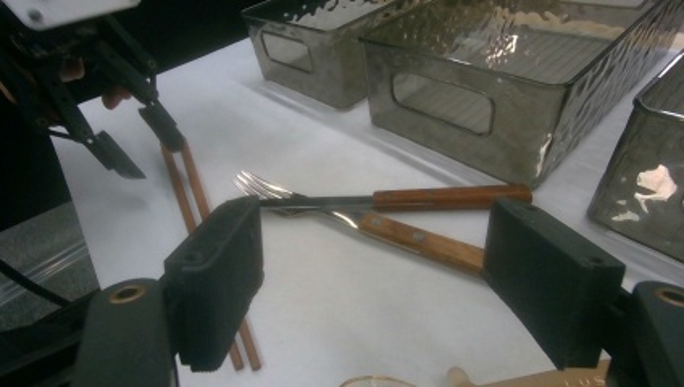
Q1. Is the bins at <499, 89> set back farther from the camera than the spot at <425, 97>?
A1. No

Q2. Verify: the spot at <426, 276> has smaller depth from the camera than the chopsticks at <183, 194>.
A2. Yes

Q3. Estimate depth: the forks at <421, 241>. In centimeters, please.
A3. Roughly 20 centimeters.

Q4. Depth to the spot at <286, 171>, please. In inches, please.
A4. That's 11 inches.

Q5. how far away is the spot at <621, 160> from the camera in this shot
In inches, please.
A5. I'd estimate 7 inches.

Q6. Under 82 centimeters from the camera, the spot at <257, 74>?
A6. Yes

